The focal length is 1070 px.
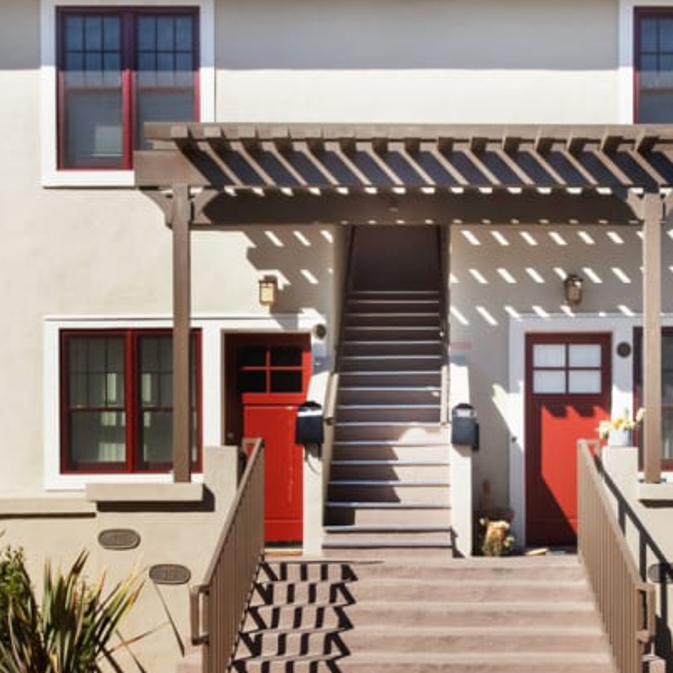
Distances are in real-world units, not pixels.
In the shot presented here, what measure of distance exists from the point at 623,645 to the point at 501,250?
491cm

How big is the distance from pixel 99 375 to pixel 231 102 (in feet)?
10.5

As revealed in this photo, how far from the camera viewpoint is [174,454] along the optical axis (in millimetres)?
9677

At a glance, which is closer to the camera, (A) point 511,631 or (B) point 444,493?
(A) point 511,631

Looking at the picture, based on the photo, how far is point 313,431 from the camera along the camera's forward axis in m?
9.90

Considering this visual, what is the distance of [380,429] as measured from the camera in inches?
443

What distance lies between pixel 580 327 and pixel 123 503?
16.5ft

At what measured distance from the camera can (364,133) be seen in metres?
9.40

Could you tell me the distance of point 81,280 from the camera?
11430mm

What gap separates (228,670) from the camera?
315 inches

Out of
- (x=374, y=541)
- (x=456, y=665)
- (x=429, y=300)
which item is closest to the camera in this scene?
(x=456, y=665)

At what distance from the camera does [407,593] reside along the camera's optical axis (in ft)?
29.2

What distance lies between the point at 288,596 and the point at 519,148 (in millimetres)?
4498

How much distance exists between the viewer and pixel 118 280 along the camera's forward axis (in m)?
11.4

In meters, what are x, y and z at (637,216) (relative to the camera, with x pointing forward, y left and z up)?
(9.93, -2.84, 1.13)

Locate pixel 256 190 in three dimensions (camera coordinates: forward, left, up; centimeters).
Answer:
(1005, 73, 137)

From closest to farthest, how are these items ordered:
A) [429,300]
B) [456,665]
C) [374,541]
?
[456,665] → [374,541] → [429,300]

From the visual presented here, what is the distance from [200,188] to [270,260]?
1623 millimetres

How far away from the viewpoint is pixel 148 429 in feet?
37.5

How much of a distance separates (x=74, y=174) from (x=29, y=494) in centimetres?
336

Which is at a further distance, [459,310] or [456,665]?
[459,310]

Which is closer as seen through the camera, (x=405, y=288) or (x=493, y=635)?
(x=493, y=635)

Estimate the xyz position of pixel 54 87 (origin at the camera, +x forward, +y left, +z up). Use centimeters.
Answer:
(1146, 294, 261)
